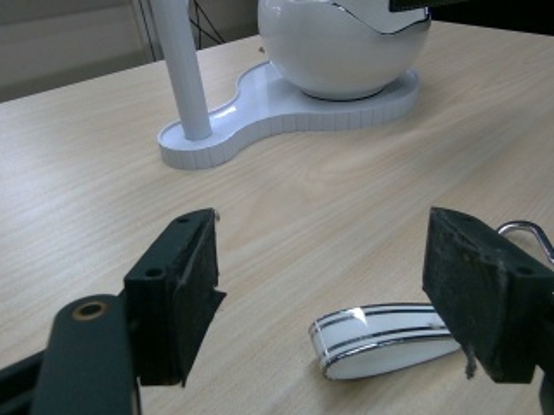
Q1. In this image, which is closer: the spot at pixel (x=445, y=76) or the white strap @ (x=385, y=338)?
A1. the white strap @ (x=385, y=338)

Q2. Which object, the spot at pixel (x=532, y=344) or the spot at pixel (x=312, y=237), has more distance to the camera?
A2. the spot at pixel (x=312, y=237)

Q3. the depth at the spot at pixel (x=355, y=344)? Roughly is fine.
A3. 12 cm

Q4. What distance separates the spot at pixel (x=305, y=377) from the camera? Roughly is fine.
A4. 13 cm

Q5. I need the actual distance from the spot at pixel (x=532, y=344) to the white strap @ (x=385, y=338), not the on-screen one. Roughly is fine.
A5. 6 cm

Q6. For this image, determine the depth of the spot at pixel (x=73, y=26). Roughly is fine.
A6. 137 cm

